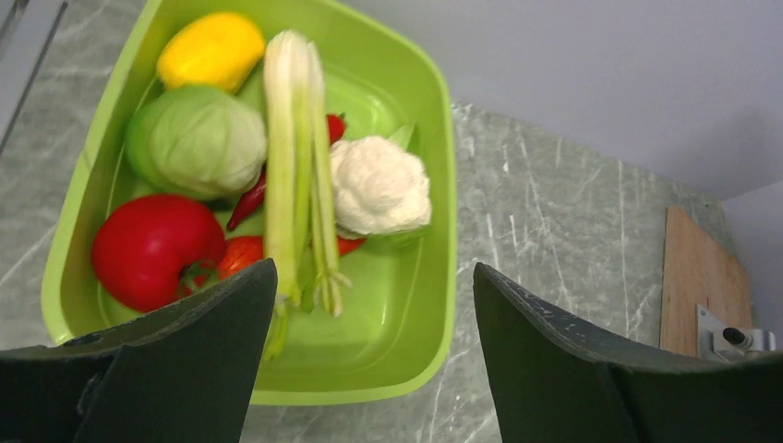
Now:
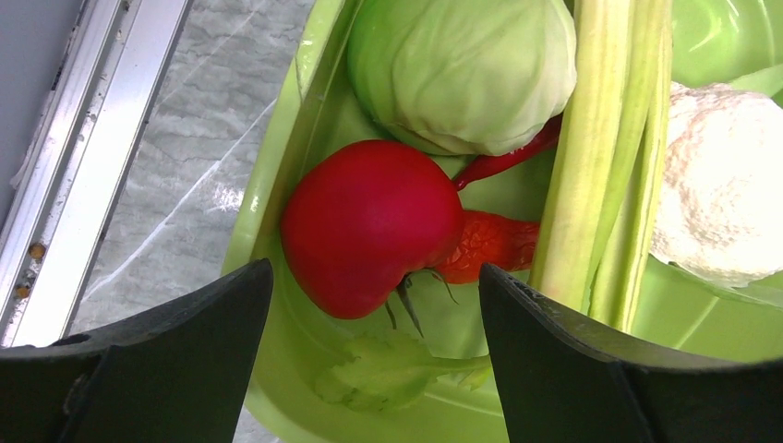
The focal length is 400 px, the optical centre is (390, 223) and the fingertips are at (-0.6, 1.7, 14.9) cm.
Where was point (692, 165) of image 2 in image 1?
[349, 174]
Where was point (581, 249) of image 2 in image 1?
[284, 221]
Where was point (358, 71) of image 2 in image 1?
[132, 156]
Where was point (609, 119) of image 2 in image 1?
[287, 156]
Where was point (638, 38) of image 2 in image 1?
[297, 117]
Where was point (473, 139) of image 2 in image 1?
[209, 179]
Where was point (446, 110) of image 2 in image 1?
[185, 163]
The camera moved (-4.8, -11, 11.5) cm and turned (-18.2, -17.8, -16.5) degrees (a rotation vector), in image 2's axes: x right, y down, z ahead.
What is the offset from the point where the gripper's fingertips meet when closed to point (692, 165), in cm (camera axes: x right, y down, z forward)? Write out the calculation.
Match in image 1: (349, 174)
Lens distortion: small
Without the rotation = (349, 174) rotated by (18.2, 17.8, 16.5) degrees = (514, 41)
Disparity in x = 514 − 692 = -178 px
Pixels from centre = 514 − 390 = 124 px
Depth = (focal length × move right − pixels from centre × move ahead) ÷ disparity = (400 × (-4.8) − 124 × 11.5) ÷ (-178) = (-1920 − 1426) ÷ (-178) = -3346 ÷ (-178) = 18.8 cm
Right of the camera ≈ 14.4 cm
Down from the camera ≈ -2.8 cm
Offset = (right, down, depth) − fingertips = (14.4, -2.8, 18.8) − (-0.6, 1.7, 14.9) = (15.0, -4.5, 3.9) cm
Between the fingers? no
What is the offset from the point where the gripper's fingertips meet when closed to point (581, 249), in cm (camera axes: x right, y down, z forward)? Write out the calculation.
Match in image 1: (284, 221)
Lens distortion: small
Without the rotation = (284, 221) rotated by (18.2, 17.8, 16.5) degrees = (431, 79)
Disparity in y = 79 − 249 = -170 px
Pixels from centre = 79 − 223 = -144 px
Depth = (focal length × move down − pixels from centre × move ahead) ÷ disparity = (400 × (-11) − (-144) × 11.5) ÷ (-170) = (-4400 − (-1656)) ÷ (-170) = -2744 ÷ (-170) = 16.1 cm
Right of the camera = (x − centre x) × depth ÷ focal length = (581 − 390) × 16.1 ÷ 400 = 7.7 cm
Down from the camera = (y − centre y) × depth ÷ focal length = (249 − 223) × 16.1 ÷ 400 = 1.0 cm
Offset = (right, down, depth) − fingertips = (7.7, 1.0, 16.1) − (-0.6, 1.7, 14.9) = (8.3, -0.7, 1.2) cm
Between the fingers? no
